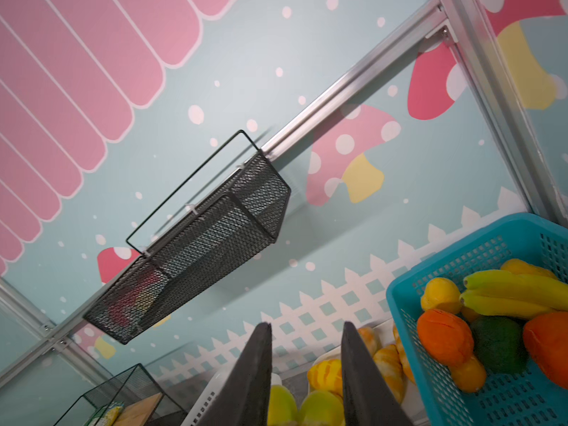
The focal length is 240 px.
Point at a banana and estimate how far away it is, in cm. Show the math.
Position in the image: (545, 291)
Edges: (532, 303), (539, 276)
Size in the image = sqrt((539 - 532)**2 + (303 - 276)**2) = 28 px
True size ~ 3.5 cm
Distance = focal length * true size / size in the image = 240 * 3.5 / 28 = 30.0 cm
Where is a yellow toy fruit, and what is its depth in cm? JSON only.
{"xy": [440, 297], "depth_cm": 38.6}
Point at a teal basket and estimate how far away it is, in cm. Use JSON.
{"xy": [519, 400], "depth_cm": 30.4}
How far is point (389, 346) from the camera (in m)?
0.451
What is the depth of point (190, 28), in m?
0.394
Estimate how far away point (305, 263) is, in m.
0.514
